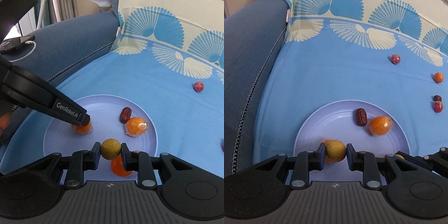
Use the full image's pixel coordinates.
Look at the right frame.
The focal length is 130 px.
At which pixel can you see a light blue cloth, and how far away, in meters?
[333, 82], 0.284 meters

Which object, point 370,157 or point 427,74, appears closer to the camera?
point 370,157

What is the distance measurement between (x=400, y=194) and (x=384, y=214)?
15 millimetres

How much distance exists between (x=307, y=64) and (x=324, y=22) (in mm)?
237

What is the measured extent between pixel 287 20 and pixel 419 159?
52.1 centimetres

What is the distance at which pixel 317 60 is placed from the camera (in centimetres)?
31.6

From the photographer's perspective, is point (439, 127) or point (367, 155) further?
point (439, 127)

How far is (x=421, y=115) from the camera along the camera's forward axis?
0.265m

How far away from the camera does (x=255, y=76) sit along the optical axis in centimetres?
21.1

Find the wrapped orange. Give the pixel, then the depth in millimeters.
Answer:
(380,128), 204 millimeters

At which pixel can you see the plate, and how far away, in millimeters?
(313,124), 209 millimeters

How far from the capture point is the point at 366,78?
0.993 feet

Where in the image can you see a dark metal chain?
(253,89)

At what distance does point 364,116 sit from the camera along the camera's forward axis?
0.738ft

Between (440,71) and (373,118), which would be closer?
(373,118)

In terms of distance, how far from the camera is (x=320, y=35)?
382 millimetres

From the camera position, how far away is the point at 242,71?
0.167 m

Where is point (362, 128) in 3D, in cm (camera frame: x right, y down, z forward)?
(4.9, 3.0, 22.8)

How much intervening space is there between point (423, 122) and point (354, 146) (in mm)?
187

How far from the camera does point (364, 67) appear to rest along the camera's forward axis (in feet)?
1.053

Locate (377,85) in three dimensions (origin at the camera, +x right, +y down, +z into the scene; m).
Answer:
(0.099, -0.065, 0.295)
